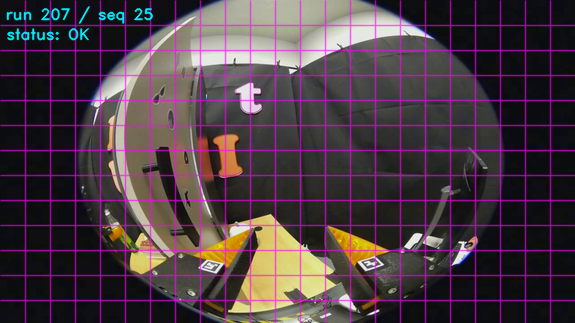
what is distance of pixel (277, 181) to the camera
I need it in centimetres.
Somewhere near 120.1 cm.

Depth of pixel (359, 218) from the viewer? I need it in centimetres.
Around 78.6 cm.

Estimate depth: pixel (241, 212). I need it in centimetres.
Looks like 106.5 cm.

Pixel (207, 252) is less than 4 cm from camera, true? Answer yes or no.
no

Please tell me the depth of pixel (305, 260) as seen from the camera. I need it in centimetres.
That's 54.0 cm.

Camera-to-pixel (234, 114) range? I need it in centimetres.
97.7 cm or so.

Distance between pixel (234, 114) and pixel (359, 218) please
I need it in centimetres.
roughly 121.2 cm

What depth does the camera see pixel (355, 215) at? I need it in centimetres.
Depth: 81.6 cm.

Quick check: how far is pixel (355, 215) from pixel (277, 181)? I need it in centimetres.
69.4 cm or so.

